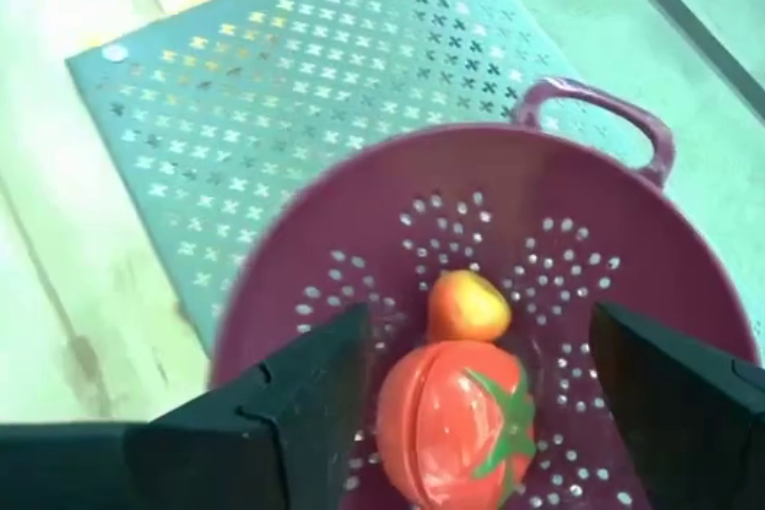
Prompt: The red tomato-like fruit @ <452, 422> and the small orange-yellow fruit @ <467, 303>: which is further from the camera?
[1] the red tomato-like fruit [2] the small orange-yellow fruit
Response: [2] the small orange-yellow fruit

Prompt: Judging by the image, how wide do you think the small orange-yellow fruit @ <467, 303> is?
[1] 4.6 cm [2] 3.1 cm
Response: [2] 3.1 cm

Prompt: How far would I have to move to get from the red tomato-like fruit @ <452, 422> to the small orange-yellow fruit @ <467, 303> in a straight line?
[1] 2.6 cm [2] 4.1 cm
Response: [2] 4.1 cm

